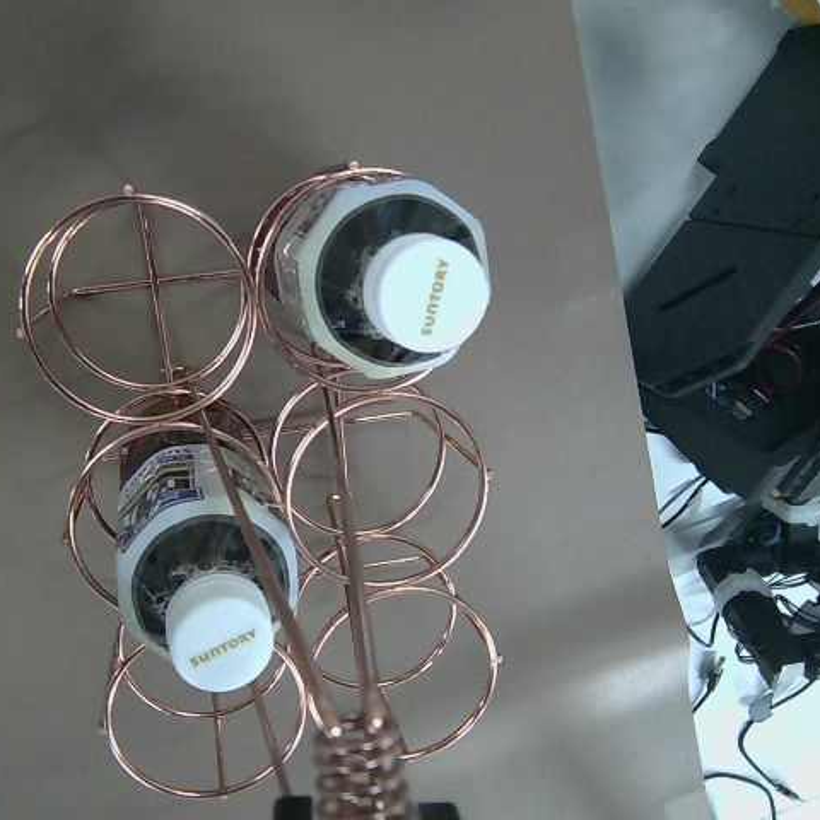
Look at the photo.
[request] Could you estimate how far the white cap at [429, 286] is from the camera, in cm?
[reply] It's 23.6 cm away.
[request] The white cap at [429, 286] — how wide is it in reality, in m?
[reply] Close to 0.039 m.
